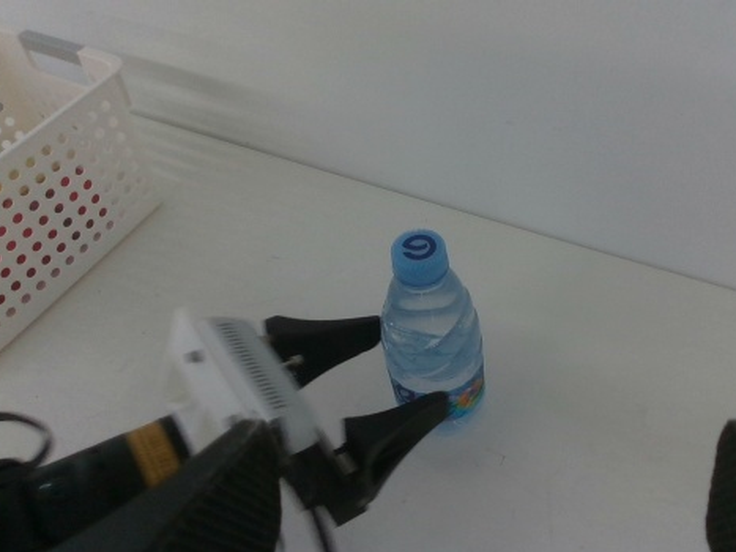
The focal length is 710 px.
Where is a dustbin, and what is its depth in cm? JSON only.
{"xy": [30, 188], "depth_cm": 52.6}
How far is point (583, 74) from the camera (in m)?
0.489
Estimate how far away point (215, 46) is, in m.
0.633
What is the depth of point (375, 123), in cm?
61.3
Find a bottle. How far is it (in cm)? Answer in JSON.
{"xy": [434, 330], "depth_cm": 41.4}
